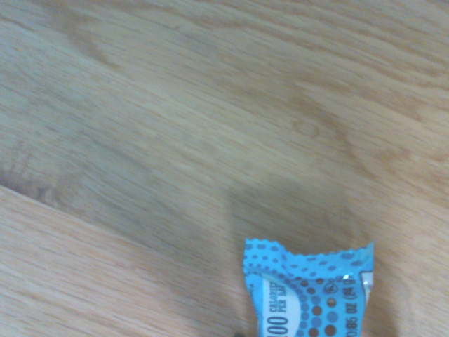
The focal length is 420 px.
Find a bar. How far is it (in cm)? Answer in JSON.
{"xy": [309, 295], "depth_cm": 12.6}
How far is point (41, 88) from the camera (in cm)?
13.9
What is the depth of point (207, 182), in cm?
14.0
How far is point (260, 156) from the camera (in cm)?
14.0
